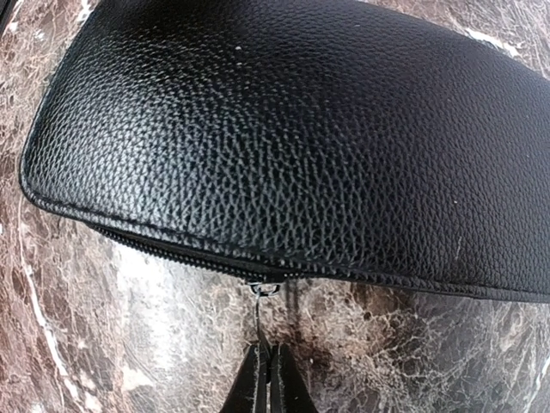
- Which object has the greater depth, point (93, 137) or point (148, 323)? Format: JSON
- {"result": "point (148, 323)"}
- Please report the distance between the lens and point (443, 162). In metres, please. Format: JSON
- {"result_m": 0.07}
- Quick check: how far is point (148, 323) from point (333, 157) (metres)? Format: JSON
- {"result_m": 0.10}
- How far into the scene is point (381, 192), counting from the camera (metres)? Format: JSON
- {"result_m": 0.07}
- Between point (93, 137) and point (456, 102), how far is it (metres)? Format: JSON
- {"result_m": 0.12}
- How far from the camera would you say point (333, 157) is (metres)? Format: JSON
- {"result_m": 0.07}
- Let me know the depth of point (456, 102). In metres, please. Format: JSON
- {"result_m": 0.08}
